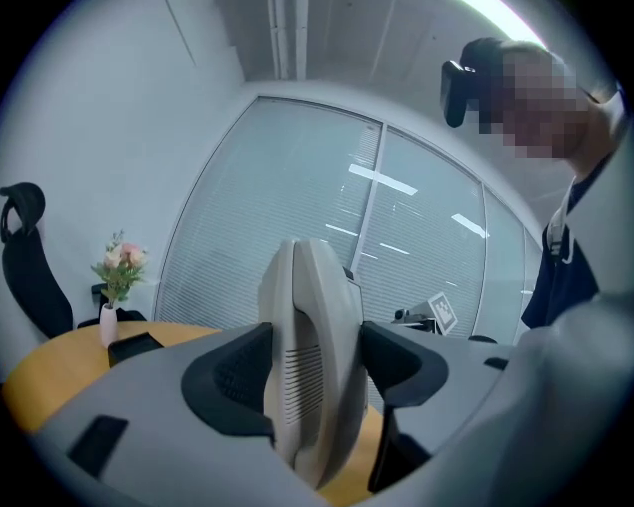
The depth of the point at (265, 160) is 33.2 inches.
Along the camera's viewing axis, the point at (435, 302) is 7.9 inches out.
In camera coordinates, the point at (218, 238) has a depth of 30.5 inches.
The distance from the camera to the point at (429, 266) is 32.1 inches.
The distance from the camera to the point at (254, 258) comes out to 30.4 inches.
